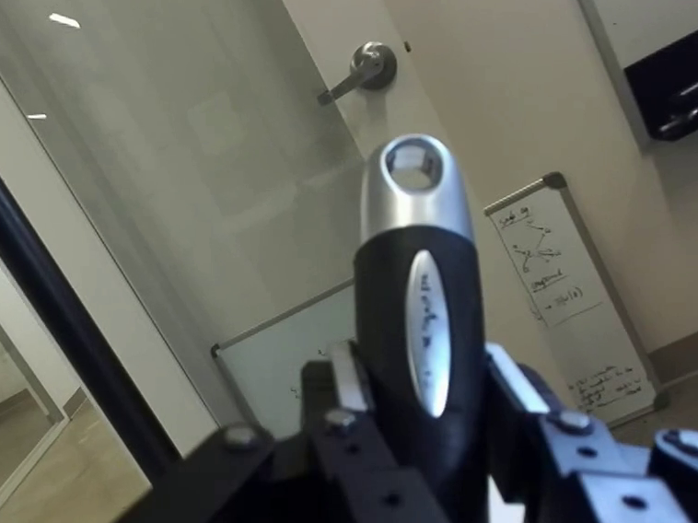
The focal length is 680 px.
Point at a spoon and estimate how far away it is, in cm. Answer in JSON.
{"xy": [422, 319], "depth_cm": 14.2}
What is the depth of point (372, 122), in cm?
138.9
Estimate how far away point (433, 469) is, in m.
0.139
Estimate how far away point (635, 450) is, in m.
0.131
